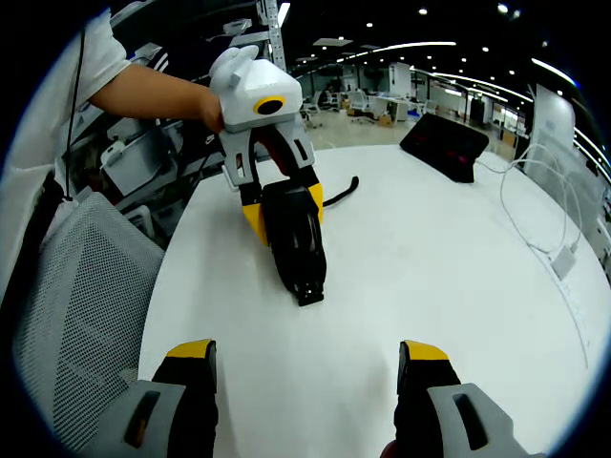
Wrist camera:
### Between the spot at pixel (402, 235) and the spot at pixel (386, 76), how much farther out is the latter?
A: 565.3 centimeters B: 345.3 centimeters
B

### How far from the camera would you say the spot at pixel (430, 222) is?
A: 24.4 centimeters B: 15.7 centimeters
A

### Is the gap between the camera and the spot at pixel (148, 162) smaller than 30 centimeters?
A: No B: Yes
A

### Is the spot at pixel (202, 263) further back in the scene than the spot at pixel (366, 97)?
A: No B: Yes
A

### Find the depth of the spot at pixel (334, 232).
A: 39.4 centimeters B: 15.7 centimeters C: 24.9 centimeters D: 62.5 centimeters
C

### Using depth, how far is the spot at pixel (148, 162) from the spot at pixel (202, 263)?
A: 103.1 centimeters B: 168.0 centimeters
A

